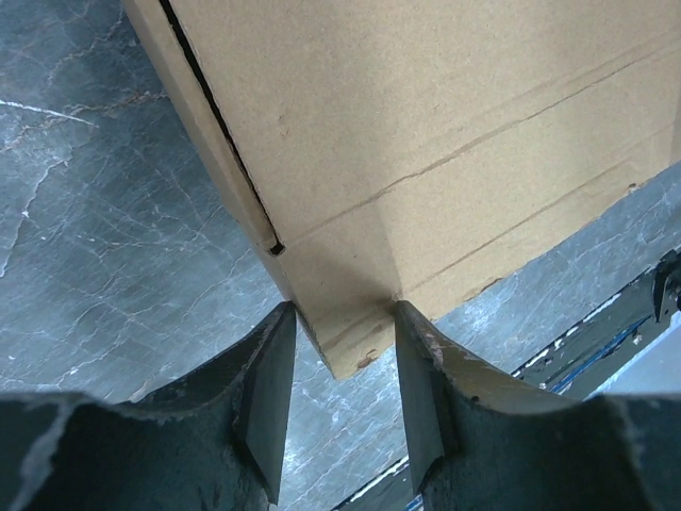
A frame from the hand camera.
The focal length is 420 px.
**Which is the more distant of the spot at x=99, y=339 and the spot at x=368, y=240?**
the spot at x=99, y=339

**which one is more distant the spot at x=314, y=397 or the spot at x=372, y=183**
the spot at x=314, y=397

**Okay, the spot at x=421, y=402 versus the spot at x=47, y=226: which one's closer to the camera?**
the spot at x=421, y=402

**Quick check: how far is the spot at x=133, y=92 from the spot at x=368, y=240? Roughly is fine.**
roughly 0.10 m

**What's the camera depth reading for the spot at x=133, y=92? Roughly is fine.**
roughly 0.14 m

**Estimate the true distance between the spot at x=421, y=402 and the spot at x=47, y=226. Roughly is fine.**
roughly 0.14 m

